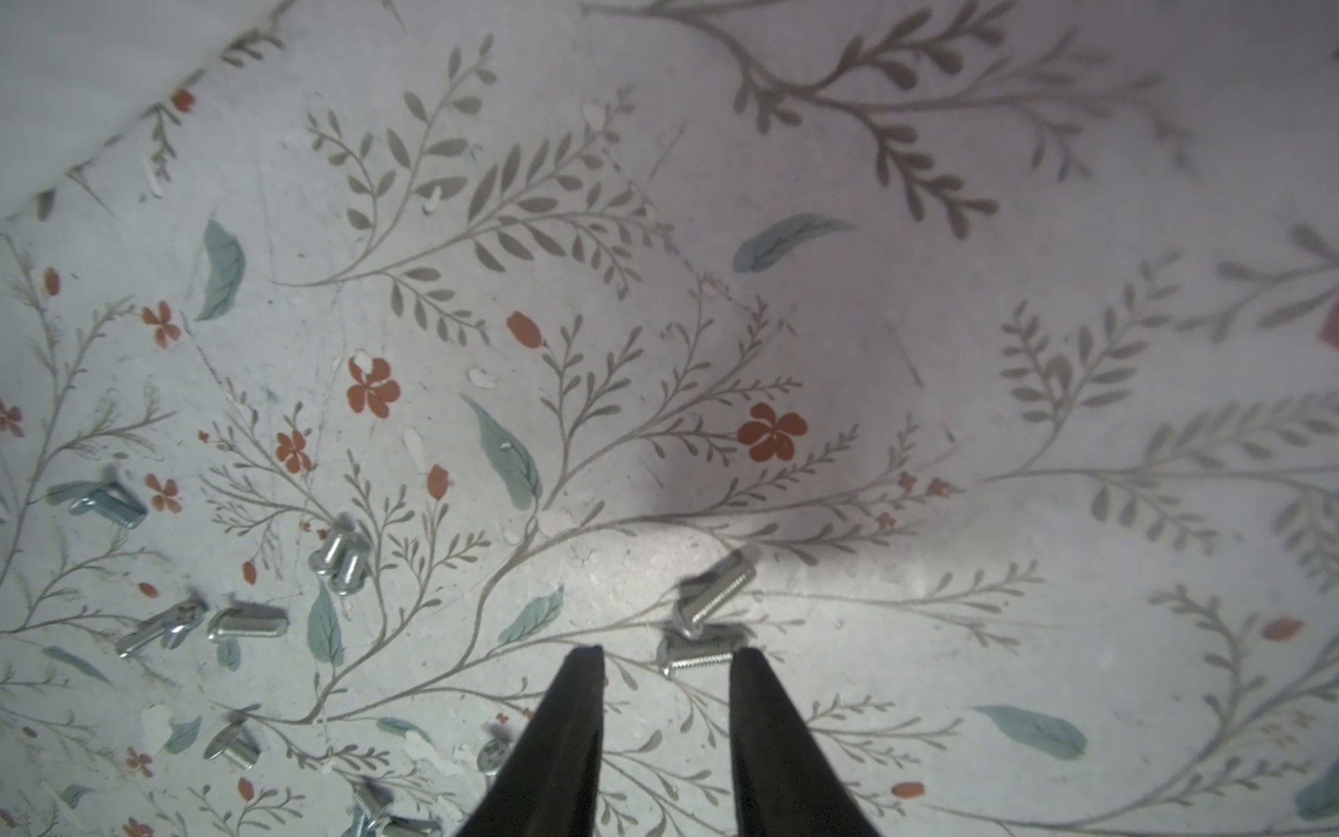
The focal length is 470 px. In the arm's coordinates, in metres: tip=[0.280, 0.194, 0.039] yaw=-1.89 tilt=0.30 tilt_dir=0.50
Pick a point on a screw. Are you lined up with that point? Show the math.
Screw: pixel (694, 608)
Spot straight below the gripper: (691, 586)
Offset right in the image ≈ 0.002 m
Offset up in the image ≈ -0.005 m
Image right, in the arm's axes = (cos(yaw), sin(yaw)) = (cos(-1.89), sin(-1.89)) = (-0.314, -0.949)
Image up, in the arm's axes = (-sin(yaw), cos(yaw)) = (0.949, -0.314)
Move = offset right × image right + offset up × image up = 0.002 × (-0.314, -0.949) + (-0.005) × (0.949, -0.314) = (-0.005, 0.000) m
Goal = tip + move = (0.280, 0.194) + (-0.005, 0.000) = (0.275, 0.194) m
Length of the move = √((-0.005)² + 0.000²) = 0.005 m
Lined up (within 0.02 m)? 0.005 < 0.02, so yes
